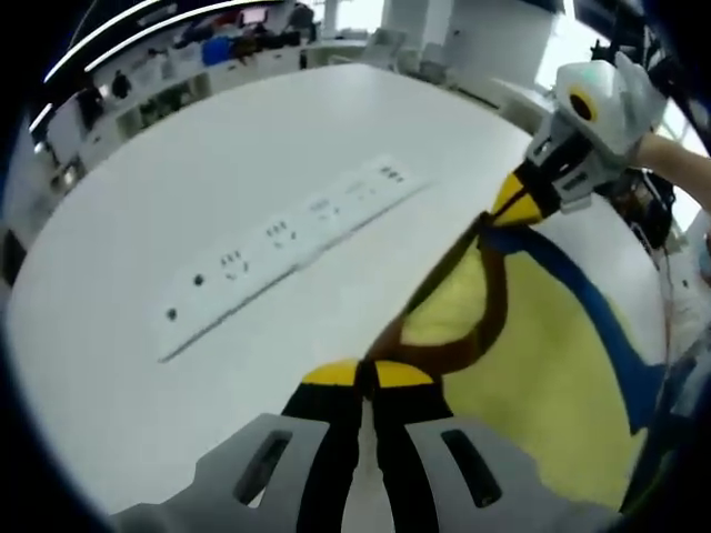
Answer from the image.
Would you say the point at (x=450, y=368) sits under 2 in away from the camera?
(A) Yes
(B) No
(B)
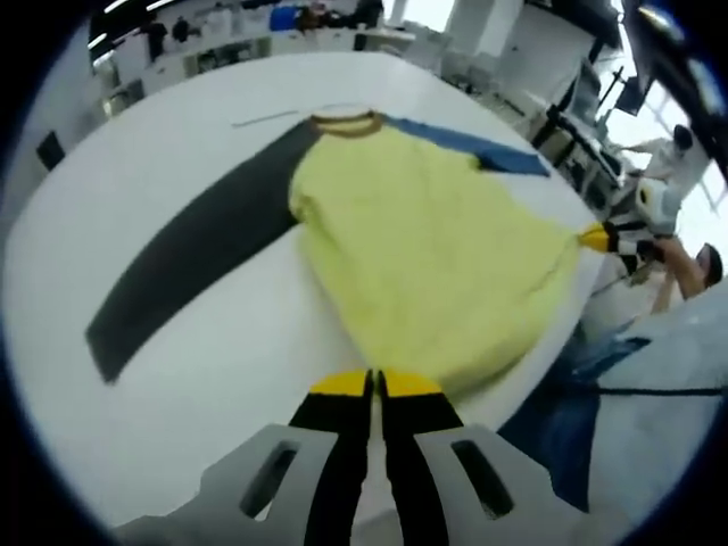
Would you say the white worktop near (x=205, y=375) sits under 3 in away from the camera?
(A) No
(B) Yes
(A)
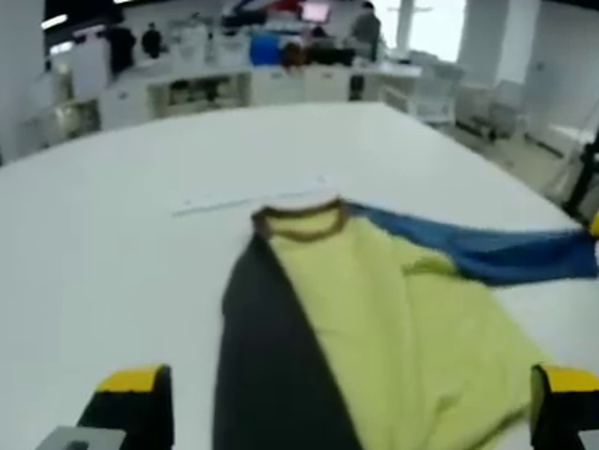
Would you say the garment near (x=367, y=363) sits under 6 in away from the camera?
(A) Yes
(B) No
(B)
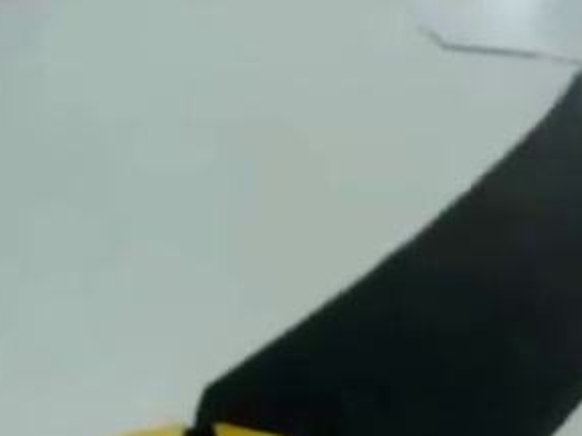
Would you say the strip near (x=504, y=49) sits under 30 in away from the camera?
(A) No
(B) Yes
(B)
